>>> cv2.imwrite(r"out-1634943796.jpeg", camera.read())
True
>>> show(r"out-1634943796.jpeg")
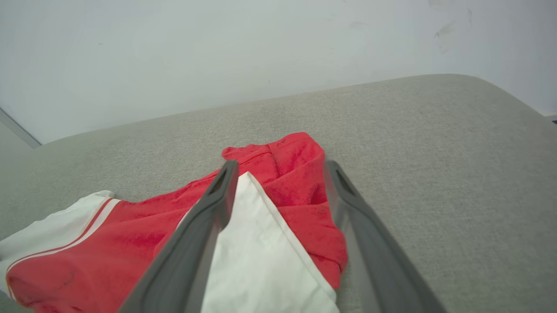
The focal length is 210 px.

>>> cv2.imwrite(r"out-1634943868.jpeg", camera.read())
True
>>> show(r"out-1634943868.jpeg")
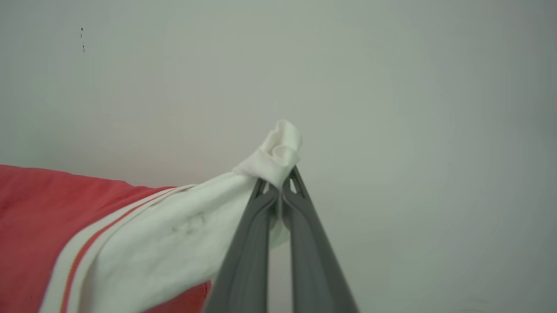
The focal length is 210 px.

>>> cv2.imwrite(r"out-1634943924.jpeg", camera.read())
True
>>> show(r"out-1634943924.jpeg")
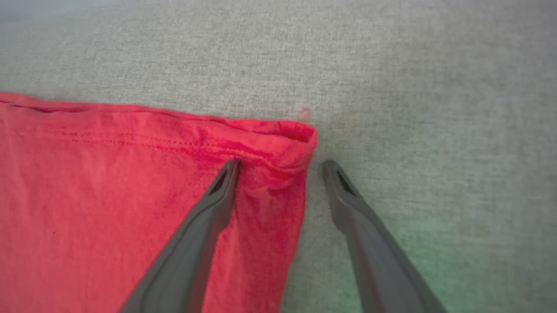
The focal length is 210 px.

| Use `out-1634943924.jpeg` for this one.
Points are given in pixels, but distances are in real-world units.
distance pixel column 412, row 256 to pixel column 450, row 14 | 113 mm |
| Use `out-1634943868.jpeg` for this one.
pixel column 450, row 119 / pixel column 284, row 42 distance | 250 mm |
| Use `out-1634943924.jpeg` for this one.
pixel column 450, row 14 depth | 97 mm |
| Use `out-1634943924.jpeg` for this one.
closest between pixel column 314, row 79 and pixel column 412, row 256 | pixel column 412, row 256 |
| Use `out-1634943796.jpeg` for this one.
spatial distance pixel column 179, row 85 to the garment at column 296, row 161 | 509 mm |
